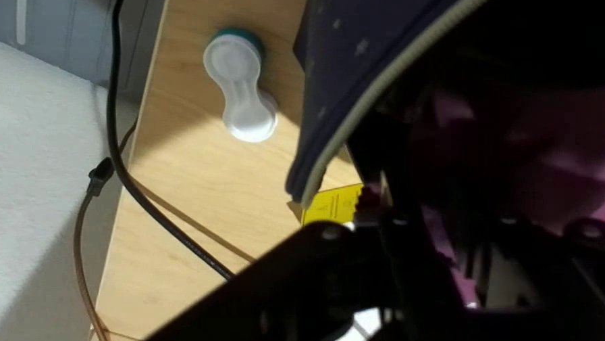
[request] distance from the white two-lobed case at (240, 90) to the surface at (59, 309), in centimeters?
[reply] 63.8 centimeters.
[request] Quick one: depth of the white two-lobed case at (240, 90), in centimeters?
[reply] 26.3 centimeters.
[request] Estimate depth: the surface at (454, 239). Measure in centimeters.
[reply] 14.5 centimeters.
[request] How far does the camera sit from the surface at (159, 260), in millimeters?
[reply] 410 millimeters.
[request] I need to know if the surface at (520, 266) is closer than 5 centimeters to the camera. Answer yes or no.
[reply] No.
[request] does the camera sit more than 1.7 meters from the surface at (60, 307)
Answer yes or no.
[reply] No.
